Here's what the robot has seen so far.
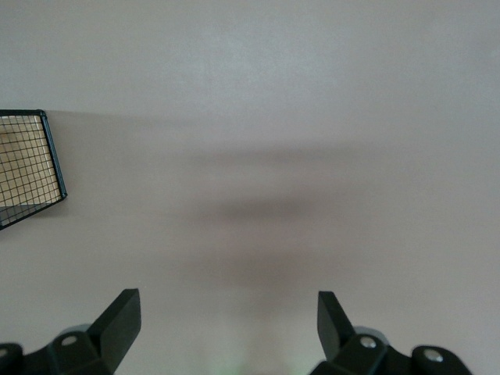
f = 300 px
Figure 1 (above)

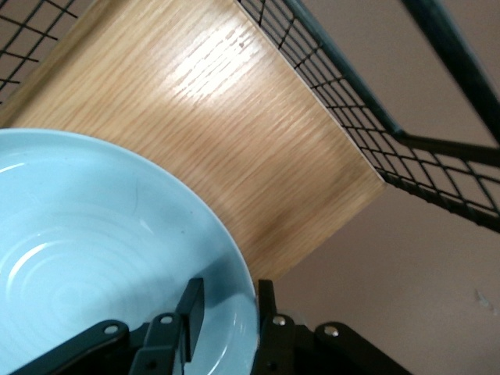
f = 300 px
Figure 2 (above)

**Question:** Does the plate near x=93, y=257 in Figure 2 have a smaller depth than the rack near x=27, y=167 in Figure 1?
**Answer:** yes

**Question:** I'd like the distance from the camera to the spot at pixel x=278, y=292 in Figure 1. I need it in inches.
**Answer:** 23.5 inches

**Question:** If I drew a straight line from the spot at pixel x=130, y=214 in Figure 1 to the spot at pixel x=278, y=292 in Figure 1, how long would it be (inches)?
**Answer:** 12.6 inches

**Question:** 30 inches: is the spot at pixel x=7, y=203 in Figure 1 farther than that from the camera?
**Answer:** no

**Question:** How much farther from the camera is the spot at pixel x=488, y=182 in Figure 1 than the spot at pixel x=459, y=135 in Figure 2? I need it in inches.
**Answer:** 8.8 inches

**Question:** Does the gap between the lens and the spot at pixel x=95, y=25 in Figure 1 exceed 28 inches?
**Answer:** no

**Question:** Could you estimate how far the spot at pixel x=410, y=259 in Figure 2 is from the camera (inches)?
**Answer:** 13.4 inches

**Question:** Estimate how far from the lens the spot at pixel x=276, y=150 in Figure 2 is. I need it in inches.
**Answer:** 5.7 inches

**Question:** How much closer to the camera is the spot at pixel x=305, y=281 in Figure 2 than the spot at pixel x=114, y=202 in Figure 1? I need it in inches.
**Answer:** 8.2 inches

